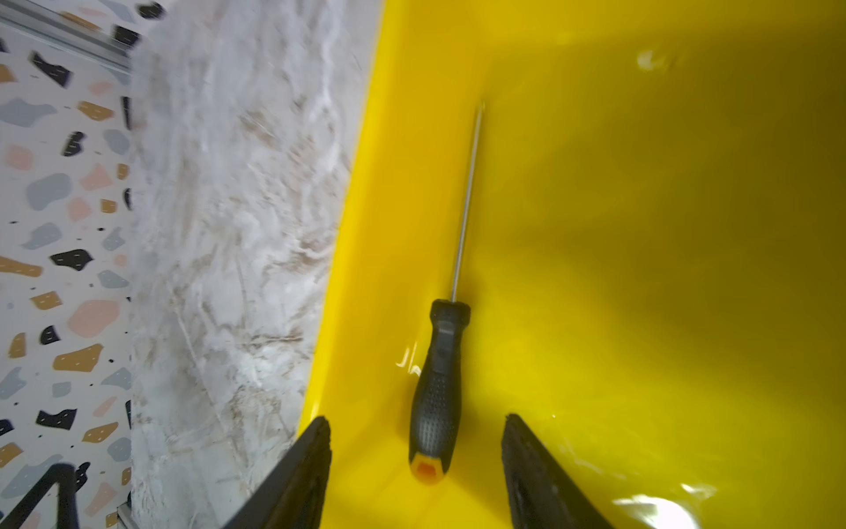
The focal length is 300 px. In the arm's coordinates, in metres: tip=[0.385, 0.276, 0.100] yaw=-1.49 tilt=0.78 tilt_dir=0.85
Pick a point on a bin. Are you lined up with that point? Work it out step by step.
Bin: pixel (642, 230)
Where the gripper would land if lowered straight down: (491, 372)
Gap right in the picture ≈ 0.064 m
Gap up in the picture ≈ 0.063 m
Picture right, in the arm's axes = (cos(yaw), sin(yaw)) = (cos(-1.49), sin(-1.49)) = (0.081, -0.997)
Picture up, in the arm's axes = (-sin(yaw), cos(yaw)) = (0.997, 0.081)
Move = gap right · picture right + gap up · picture up = 0.064 · (0.081, -0.997) + 0.063 · (0.997, 0.081) = (0.068, -0.059) m
New position = tip + move = (0.385, 0.276) + (0.068, -0.059) = (0.453, 0.217) m
Length of the move = √(0.068² + (-0.059)²) = 0.090 m
Lined up (within 0.02 m)? 0.090 ≥ 0.02, so no
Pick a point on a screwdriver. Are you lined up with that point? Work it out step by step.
Screwdriver: pixel (446, 329)
Where the gripper would land if lowered straight down: (491, 372)
Gap right in the picture ≈ -0.015 m
Gap up in the picture ≈ 0.022 m
Picture right, in the arm's axes = (cos(yaw), sin(yaw)) = (cos(-1.49), sin(-1.49)) = (0.081, -0.997)
Picture up, in the arm's axes = (-sin(yaw), cos(yaw)) = (0.997, 0.081)
Move = gap right · picture right + gap up · picture up = -0.015 · (0.081, -0.997) + 0.022 · (0.997, 0.081) = (0.021, 0.017) m
New position = tip + move = (0.385, 0.276) + (0.021, 0.017) = (0.406, 0.293) m
Length of the move = √(0.021² + 0.017²) = 0.027 m
Lined up (within 0.02 m)? 0.027 ≥ 0.02, so no
